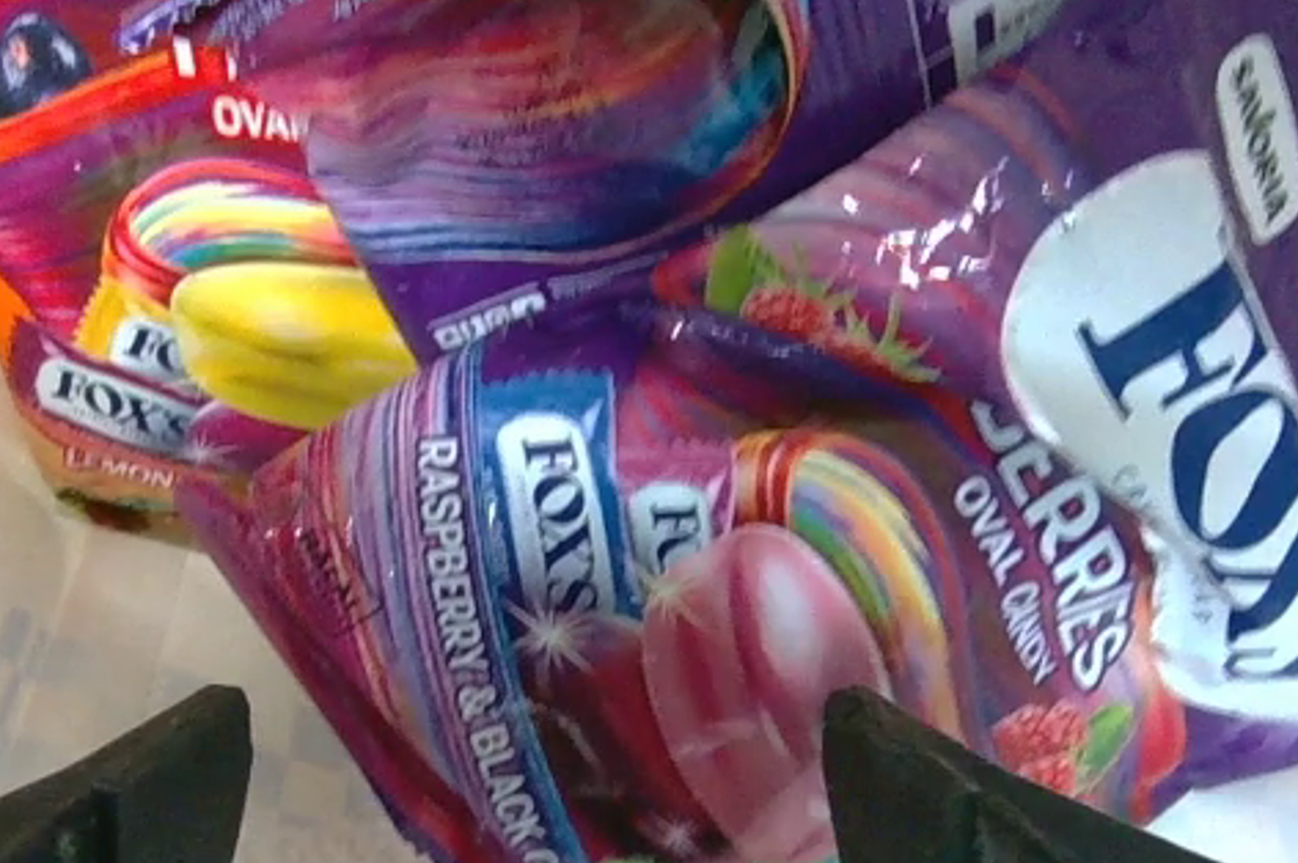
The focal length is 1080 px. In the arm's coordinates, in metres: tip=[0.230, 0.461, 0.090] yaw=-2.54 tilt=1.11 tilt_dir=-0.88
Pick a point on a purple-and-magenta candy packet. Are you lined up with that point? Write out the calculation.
Purple-and-magenta candy packet: pixel (719, 685)
Where the gripper would land, going straight down: (535, 703)
Offset right in the picture ≈ 0.026 m
Offset up in the picture ≈ 0.000 m
Picture right, in the arm's axes = (cos(yaw), sin(yaw)) = (cos(-2.54), sin(-2.54)) = (-0.824, -0.566)
Picture up, in the arm's axes = (-sin(yaw), cos(yaw)) = (0.566, -0.824)
Move = offset right · picture right + offset up · picture up = 0.026 · (-0.824, -0.566) + 0.000 · (0.566, -0.824) = (-0.021, -0.015) m
New position = tip + move = (0.230, 0.461) + (-0.021, -0.015) = (0.209, 0.446) m
Length of the move = √((-0.021)² + (-0.015)²) = 0.026 m
Lined up (within 0.02 m)? 0.026 ≥ 0.02, so no
